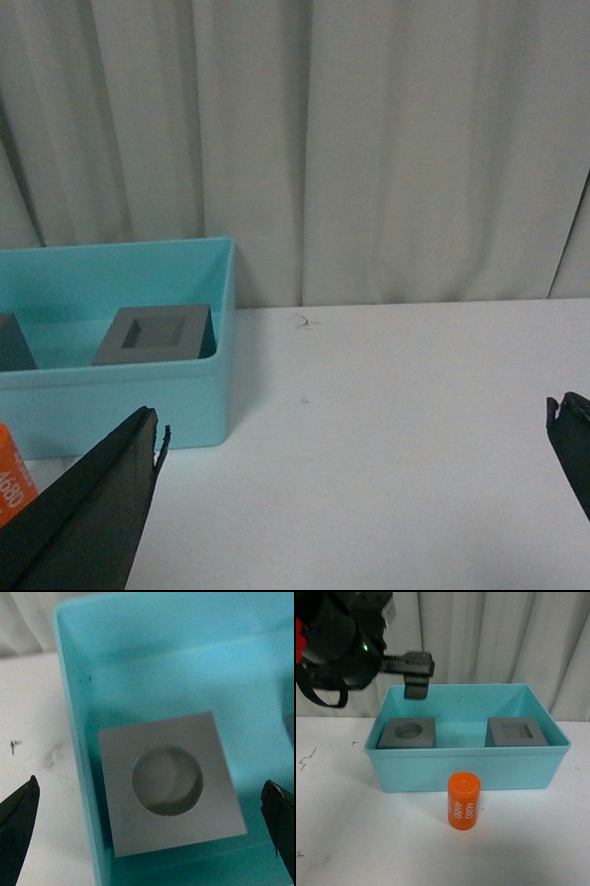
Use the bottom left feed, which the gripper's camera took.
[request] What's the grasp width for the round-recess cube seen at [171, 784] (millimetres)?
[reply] 87mm
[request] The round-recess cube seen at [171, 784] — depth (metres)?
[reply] 0.203m
